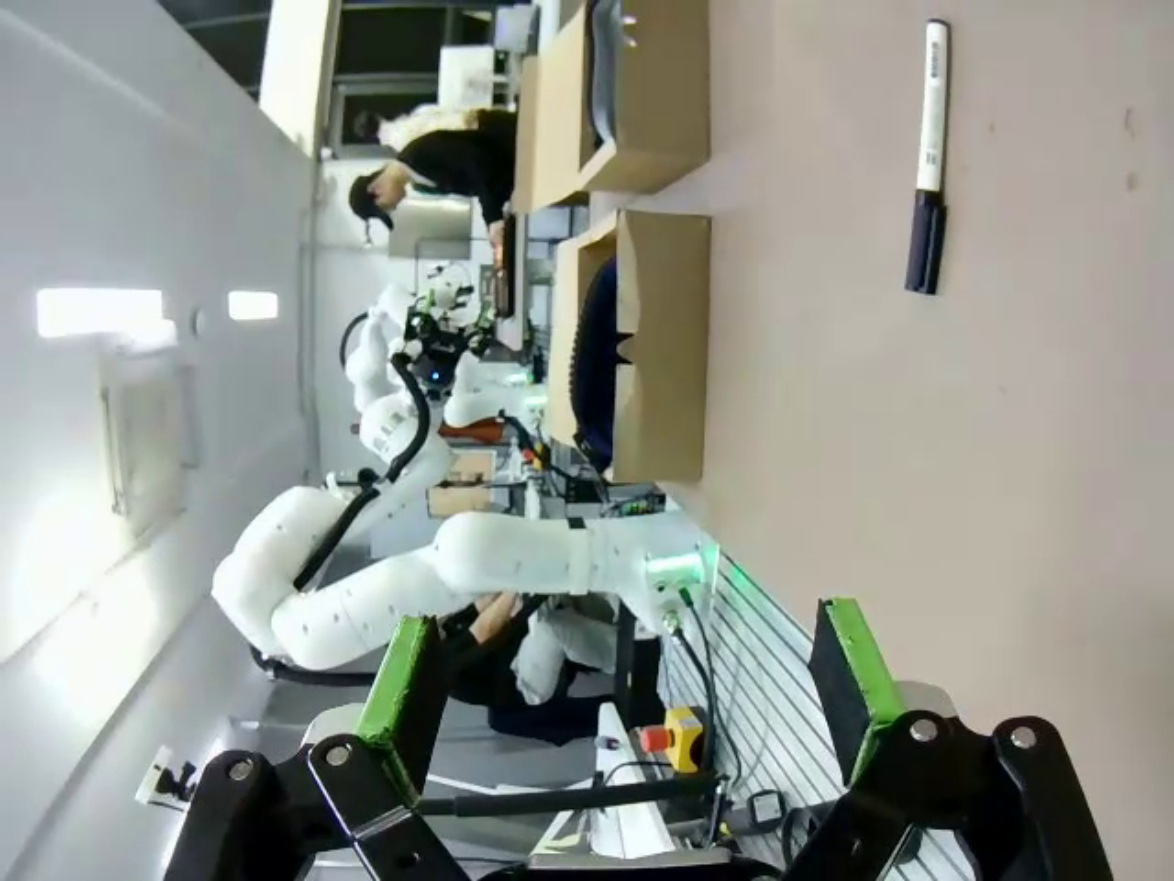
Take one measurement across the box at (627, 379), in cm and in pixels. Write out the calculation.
Actual span ≈ 23.7 cm
Edges: (623, 482), (634, 212)
Span in the image = √((634 - 623)² + (482 - 212)²) = 270 px
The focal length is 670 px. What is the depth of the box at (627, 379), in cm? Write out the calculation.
Distance from the camera = focal length × actual span / span in the image = 670 × 23.7 / 270 = 58.8 cm
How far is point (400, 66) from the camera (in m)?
4.925
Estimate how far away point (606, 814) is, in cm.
113.0
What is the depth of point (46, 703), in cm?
165.5
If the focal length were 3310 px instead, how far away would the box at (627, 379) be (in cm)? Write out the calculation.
Distance from the camera = focal length × actual span / span in the image = 3310 × 23.7 / 270 = 290.5 cm
